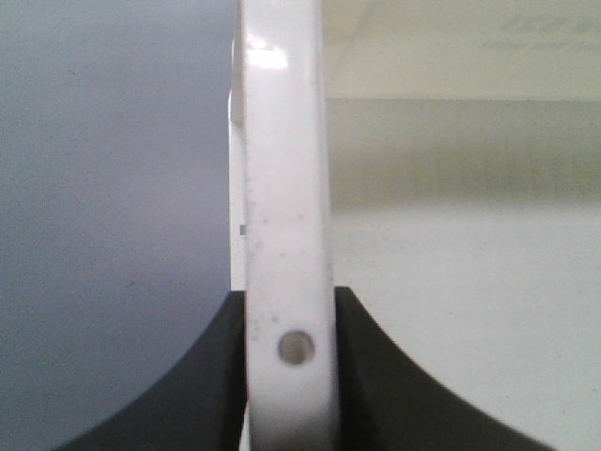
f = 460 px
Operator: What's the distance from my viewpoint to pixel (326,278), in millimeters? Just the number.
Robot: 87
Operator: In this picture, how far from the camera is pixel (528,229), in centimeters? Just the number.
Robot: 31.3
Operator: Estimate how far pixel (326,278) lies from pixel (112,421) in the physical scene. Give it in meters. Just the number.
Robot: 0.041
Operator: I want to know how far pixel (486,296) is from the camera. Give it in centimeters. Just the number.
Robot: 29.9
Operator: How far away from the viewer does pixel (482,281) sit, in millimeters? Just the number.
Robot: 301
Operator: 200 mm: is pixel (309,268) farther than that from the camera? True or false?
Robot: false
